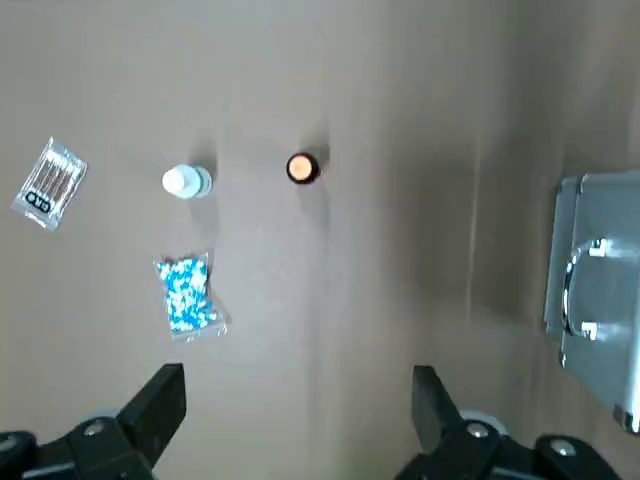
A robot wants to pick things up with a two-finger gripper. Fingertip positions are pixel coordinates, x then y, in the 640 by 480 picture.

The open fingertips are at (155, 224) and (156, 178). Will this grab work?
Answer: No

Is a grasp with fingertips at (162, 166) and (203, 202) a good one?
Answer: Yes

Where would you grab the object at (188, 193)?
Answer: [[186, 157], [186, 204]]

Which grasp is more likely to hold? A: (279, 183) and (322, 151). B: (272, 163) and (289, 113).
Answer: A

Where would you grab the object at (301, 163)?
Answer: [[290, 187], [314, 149]]

